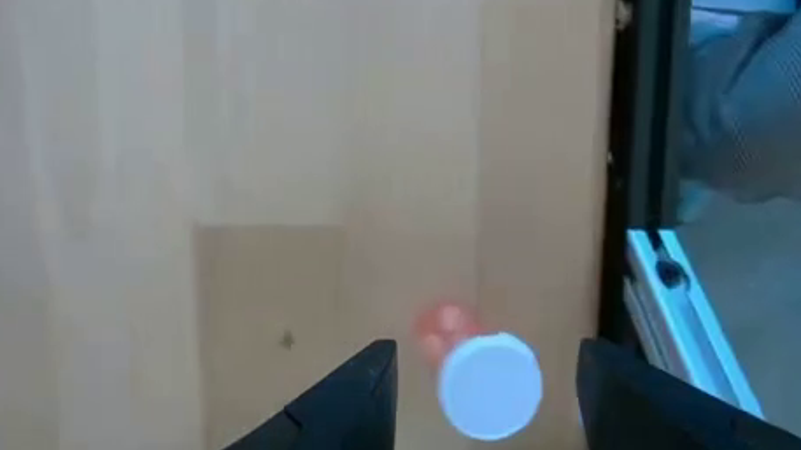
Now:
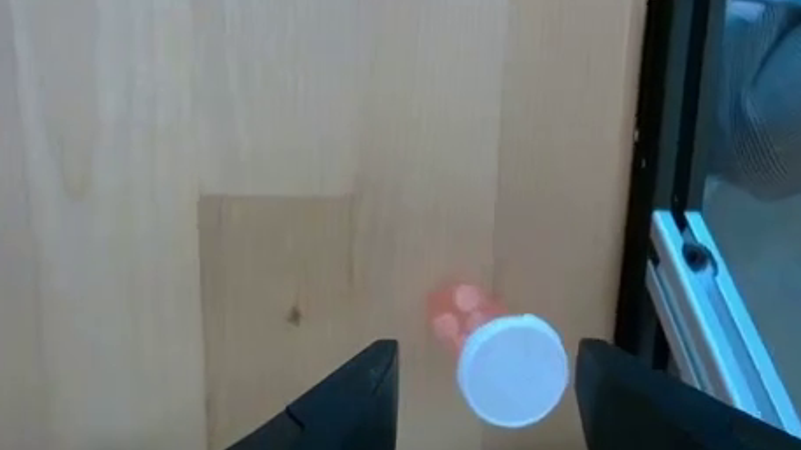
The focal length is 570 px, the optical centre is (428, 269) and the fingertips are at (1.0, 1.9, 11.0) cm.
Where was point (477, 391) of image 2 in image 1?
[457, 408]
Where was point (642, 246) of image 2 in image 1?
[619, 264]
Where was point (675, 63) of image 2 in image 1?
[643, 87]
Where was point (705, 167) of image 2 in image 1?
[680, 180]
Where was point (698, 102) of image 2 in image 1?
[667, 119]
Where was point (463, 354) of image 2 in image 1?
[443, 372]
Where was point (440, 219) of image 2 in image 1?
[423, 244]
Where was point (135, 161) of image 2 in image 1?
[132, 200]
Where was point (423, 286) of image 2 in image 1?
[407, 308]
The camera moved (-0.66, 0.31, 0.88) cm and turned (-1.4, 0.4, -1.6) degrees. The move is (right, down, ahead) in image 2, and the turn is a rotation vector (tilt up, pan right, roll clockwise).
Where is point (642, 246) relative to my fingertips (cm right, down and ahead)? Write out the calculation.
In image 1: (619, 264)
Lens distortion: small
Corrected for the turn = (619, 264) rotated by (1.4, -0.4, 1.6) degrees = (615, 255)
Disparity in x = 615 - 642 = -27 px
Pixels from centre = 615 - 428 = 187 px
Depth = (focal length * move right - pixels from centre * move ahead) / disparity = (570 * (-0.66) - 187 * 0.88) / (-27) = (-376.2 - 164.56) / (-27) = -540.76 / (-27) = 20.0 cm
Right of the camera = (x - centre x) * depth / focal length = (642 - 428) * 20.0 / 570 = 7.5 cm
Down from the camera = (y - centre y) * depth / focal length = (246 - 269) * 20.0 / 570 = -0.8 cm
From the fingertips = (right, down, depth) - fingertips = (7.5, -0.8, 20.0) - (1.0, 1.9, 11.0) = (6.5, -2.7, 9.0) cm
Between the fingers? no
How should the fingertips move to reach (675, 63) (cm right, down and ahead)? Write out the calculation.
In image 1: (643, 87)
Lens distortion: small
Corrected for the turn = (643, 87) rotated by (1.4, -0.4, 1.6) degrees = (645, 78)
Disparity in x = 645 - 675 = -30 px
Pixels from centre = 645 - 428 = 217 px
Depth = (focal length * move right - pixels from centre * move ahead) / disparity = (570 * (-0.66) - 217 * 0.88) / (-30) = (-376.2 - 190.96) / (-30) = -567.16 / (-30) = 18.9 cm
Right of the camera = (x - centre x) * depth / focal length = (675 - 428) * 18.9 / 570 = 8.2 cm
Down from the camera = (y - centre y) * depth / focal length = (63 - 269) * 18.9 / 570 = -6.8 cm
From the fingertips = (right, down, depth) - fingertips = (8.2, -6.8, 18.9) - (1.0, 1.9, 11.0) = (7.2, -8.7, 7.9) cm
Between the fingers? no
